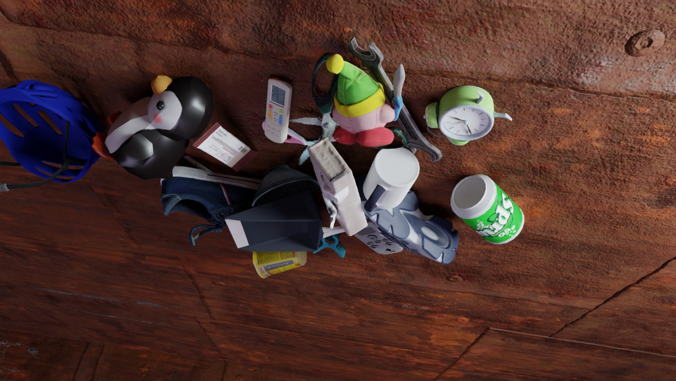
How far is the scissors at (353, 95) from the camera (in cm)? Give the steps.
Opposite edges: (311, 80), (404, 80)
Physical span across the view ≈ 14.8 cm
Span in the image = 404 - 311 = 93 px
Focal length ≈ 480 px
Depth = focal length * physical span / span in the image = 480 * 14.8 / 93 = 76.4 cm
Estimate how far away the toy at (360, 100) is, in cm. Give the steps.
Opposite edges: (338, 54), (339, 142)
Physical span across the view ≈ 12.4 cm
Span in the image = sqrt((339 - 338)^2 + (142 - 54)^2) = 88 px
Depth = focal length * physical span / span in the image = 480 * 12.4 / 88 = 67.6 cm
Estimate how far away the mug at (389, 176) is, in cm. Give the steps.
Opposite edges: (412, 152), (376, 207)
Physical span across the view ≈ 11.4 cm
Span in the image = sqrt((412 - 376)^2 + (207 - 152)^2) = 66 px
Depth = focal length * physical span / span in the image = 480 * 11.4 / 66 = 82.9 cm
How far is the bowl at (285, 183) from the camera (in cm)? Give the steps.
Opposite edges: (252, 201), (319, 188)
Physical span across the view ≈ 13.2 cm
Span in the image = sqrt((319 - 252)^2 + (201 - 188)^2) = 68 px
Depth = focal length * physical span / span in the image = 480 * 13.2 / 68 = 93.2 cm
